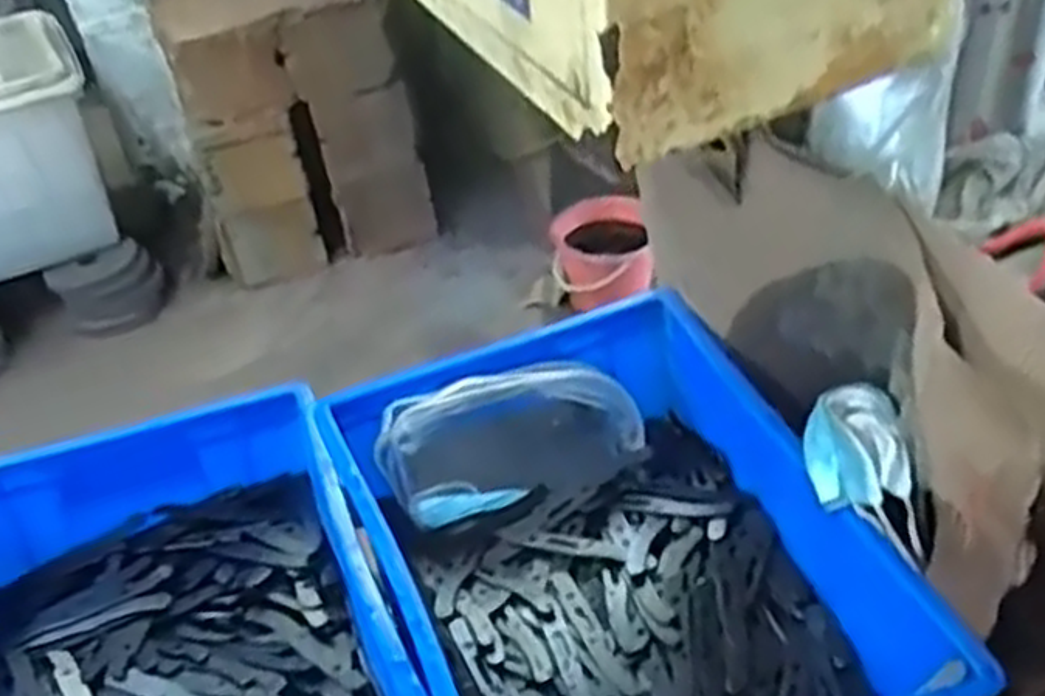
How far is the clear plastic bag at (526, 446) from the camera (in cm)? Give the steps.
Edges: (382, 474), (635, 401)
Physical span ≈ 20.5 cm
Apparent span = √((635 - 382)² + (474 - 401)²) = 263 px
Focal length ≈ 1060 px
Depth = focal length × physical span / apparent span = 1060 × 20.5 / 263 = 82.6 cm
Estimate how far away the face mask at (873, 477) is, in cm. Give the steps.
Edges: (871, 383), (918, 571)
Physical span ≈ 12.1 cm
Apparent span = √((918 - 871)² + (571 - 383)²) = 194 px
Depth = focal length × physical span / apparent span = 1060 × 12.1 / 194 = 66.1 cm
